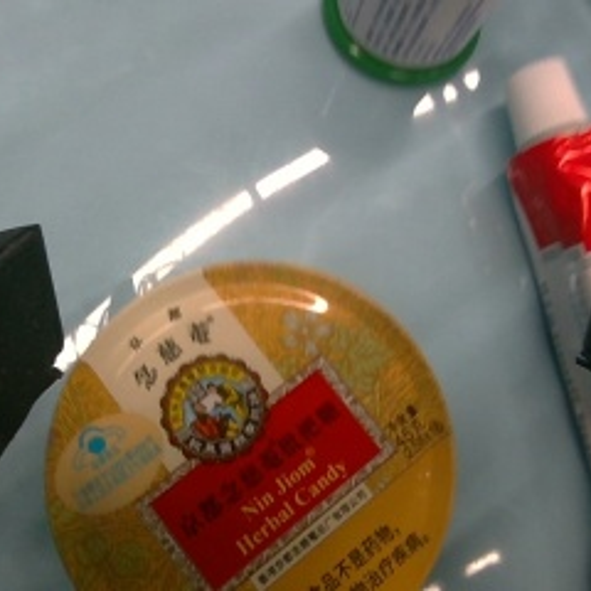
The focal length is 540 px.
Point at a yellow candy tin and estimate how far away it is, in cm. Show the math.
Position in the image: (249, 432)
Edges: (55, 424), (449, 428)
Size in the image = sqrt((449 - 55)^2 + (428 - 424)^2) = 394 px
Actual size: about 6.8 cm
Depth = focal length * actual size / size in the image = 540 * 6.8 / 394 = 9.3 cm
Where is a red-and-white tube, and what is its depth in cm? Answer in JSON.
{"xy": [582, 232], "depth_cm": 10.7}
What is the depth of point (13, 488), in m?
0.109
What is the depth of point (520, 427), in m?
0.119
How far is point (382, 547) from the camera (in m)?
0.090
